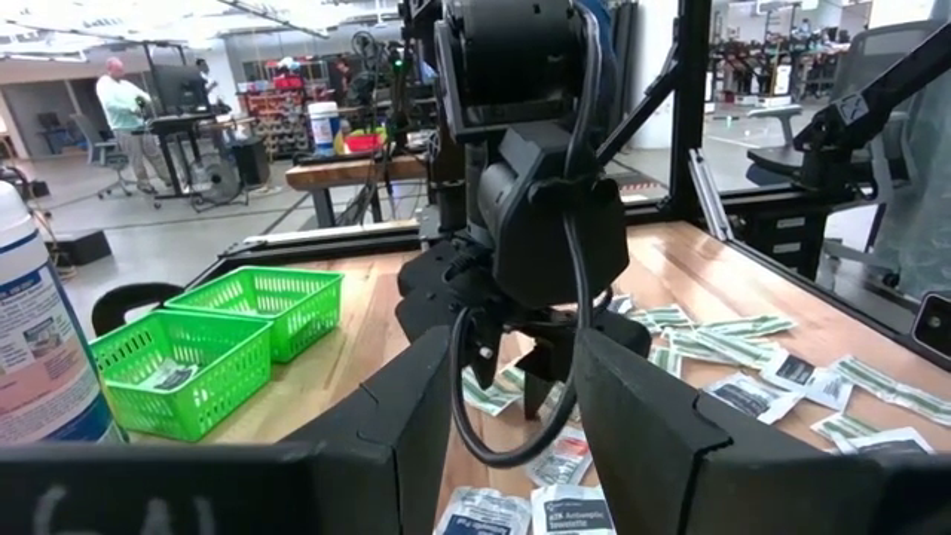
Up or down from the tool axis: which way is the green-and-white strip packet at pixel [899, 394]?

down

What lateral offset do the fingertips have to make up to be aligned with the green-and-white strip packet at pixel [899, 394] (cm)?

29.9 right

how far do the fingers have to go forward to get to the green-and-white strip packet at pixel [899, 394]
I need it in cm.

20.3

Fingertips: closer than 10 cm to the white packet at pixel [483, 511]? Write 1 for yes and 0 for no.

0

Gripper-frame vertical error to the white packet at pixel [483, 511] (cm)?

18.1 down

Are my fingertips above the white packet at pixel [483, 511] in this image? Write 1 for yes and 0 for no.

1

